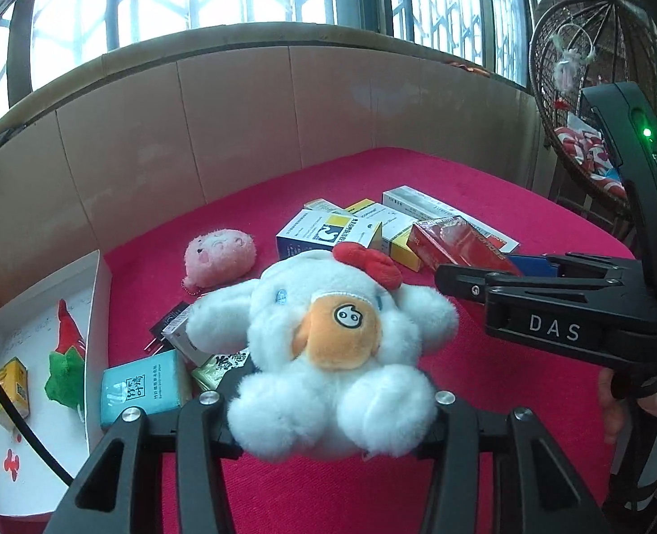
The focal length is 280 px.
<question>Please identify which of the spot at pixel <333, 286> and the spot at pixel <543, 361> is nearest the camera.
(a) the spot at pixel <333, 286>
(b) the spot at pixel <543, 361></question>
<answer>(a) the spot at pixel <333, 286></answer>
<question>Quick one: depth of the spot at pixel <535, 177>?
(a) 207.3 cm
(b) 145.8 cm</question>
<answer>(b) 145.8 cm</answer>
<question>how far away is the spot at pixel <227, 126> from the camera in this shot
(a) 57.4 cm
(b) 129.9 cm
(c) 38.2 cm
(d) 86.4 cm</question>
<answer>(c) 38.2 cm</answer>
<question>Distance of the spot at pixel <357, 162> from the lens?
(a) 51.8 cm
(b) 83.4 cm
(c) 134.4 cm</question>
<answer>(a) 51.8 cm</answer>
